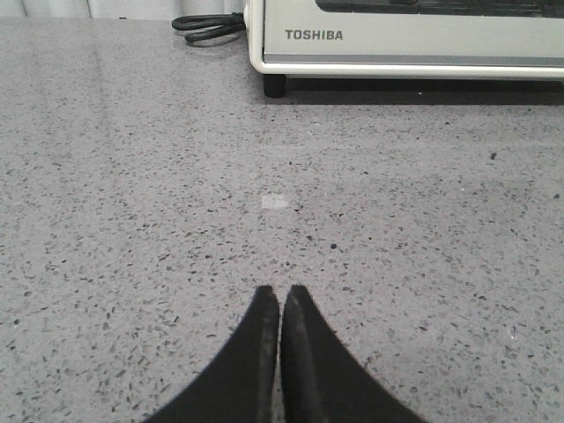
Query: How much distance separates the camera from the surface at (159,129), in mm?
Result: Close to 295 mm.
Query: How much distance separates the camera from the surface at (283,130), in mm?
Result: Close to 299 mm.
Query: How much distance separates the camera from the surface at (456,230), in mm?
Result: Close to 214 mm.
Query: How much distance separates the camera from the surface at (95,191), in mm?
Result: Close to 233 mm.
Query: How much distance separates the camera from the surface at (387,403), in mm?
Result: Close to 65 mm.
